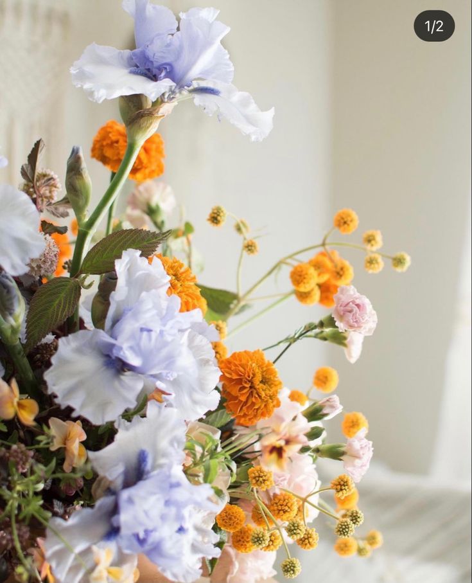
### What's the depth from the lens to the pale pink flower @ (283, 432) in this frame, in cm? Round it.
66 cm

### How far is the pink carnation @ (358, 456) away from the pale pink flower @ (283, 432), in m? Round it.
0.08 m

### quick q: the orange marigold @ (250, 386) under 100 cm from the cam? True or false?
true

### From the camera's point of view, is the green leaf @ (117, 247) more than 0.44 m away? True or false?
true

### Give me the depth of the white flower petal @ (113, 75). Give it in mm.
611 mm

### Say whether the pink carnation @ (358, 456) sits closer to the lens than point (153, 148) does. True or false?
true

